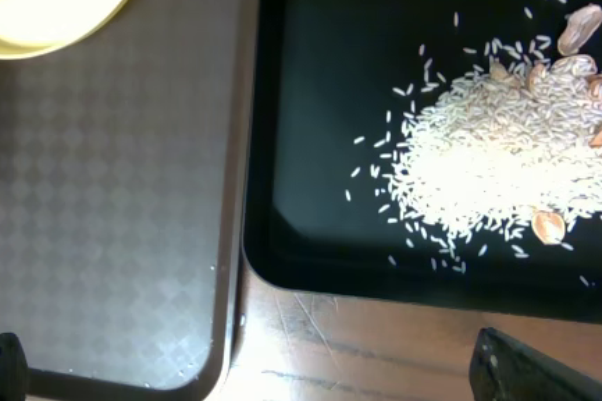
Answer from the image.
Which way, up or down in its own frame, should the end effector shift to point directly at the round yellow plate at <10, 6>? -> Up.
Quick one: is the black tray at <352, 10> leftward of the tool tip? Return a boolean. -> False
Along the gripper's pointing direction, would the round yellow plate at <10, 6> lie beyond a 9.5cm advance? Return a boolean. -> True
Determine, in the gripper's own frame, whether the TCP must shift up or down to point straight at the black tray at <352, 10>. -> Up.
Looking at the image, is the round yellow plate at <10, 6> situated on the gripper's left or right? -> Left.
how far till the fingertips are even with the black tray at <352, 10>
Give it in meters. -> Approx. 0.204m.
